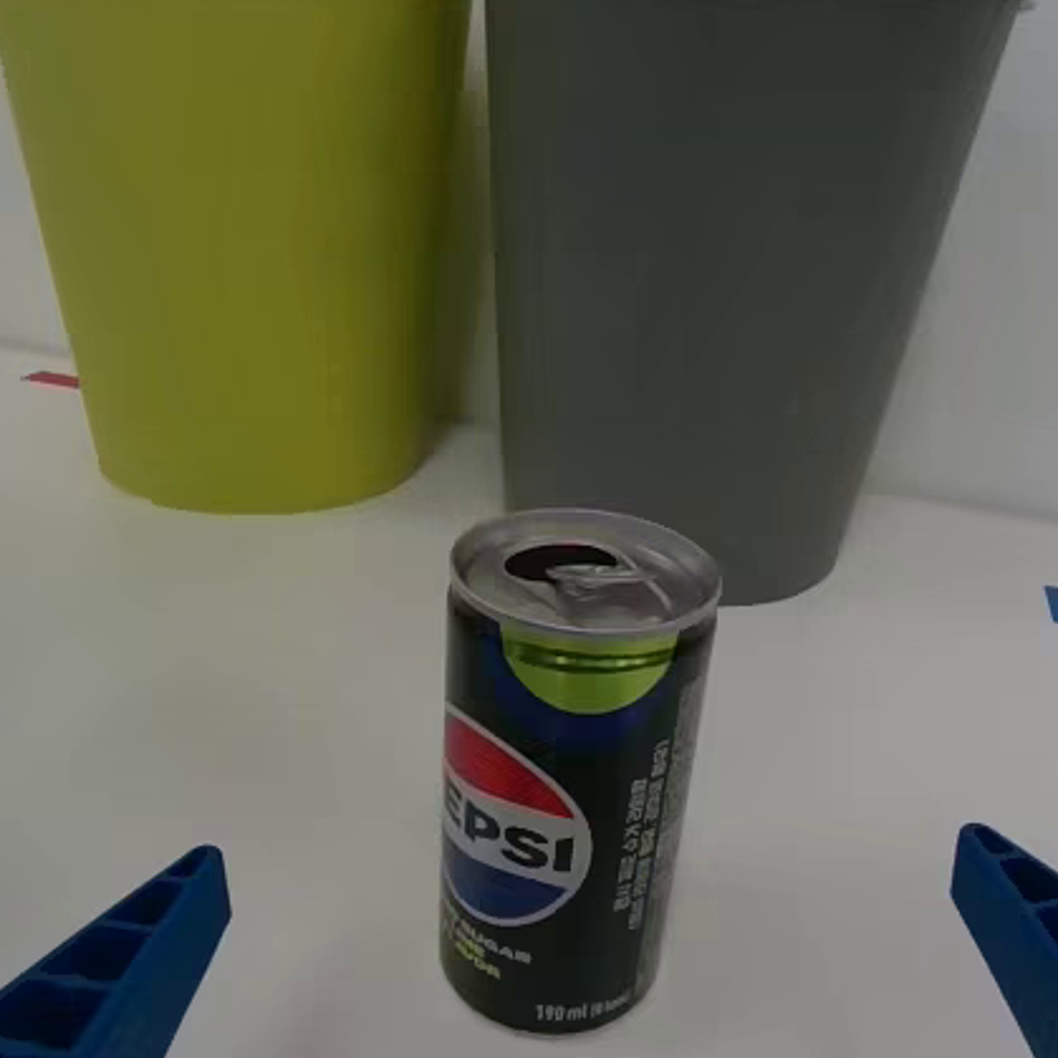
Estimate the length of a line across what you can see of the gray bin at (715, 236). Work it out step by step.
Actual size ≈ 16.6 cm
Edges: (494, 169), (915, 311)
Apparent size = sqrt((915 - 494)^2 + (311 - 169)^2) = 444 px
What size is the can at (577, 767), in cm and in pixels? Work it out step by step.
Actual size ≈ 11.3 cm
Edges: (567, 1035), (587, 510)
Apparent size = sqrt((587 - 567)^2 + (1035 - 510)^2) = 525 px
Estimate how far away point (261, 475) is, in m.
0.44
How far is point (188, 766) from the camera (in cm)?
28.5
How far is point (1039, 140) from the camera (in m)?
0.45
